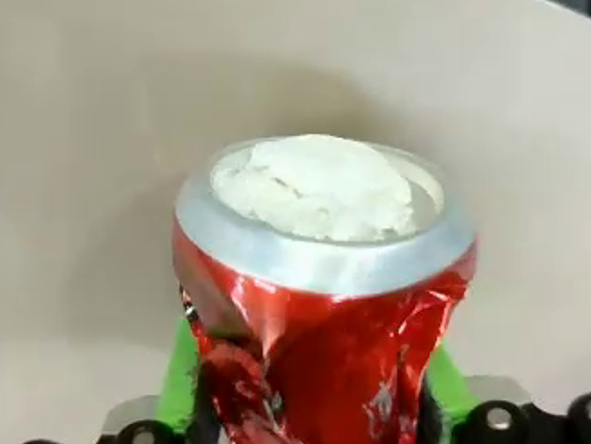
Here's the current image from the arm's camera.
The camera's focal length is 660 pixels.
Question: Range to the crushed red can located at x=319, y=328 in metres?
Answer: About 0.12 metres.

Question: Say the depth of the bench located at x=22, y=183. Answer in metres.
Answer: About 0.15 metres.

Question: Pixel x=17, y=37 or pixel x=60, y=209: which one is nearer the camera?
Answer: Pixel x=17, y=37.

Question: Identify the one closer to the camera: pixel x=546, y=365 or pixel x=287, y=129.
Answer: Pixel x=287, y=129.

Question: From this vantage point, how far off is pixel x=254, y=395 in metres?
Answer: About 0.12 metres.

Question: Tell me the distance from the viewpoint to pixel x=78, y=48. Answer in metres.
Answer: About 0.13 metres.

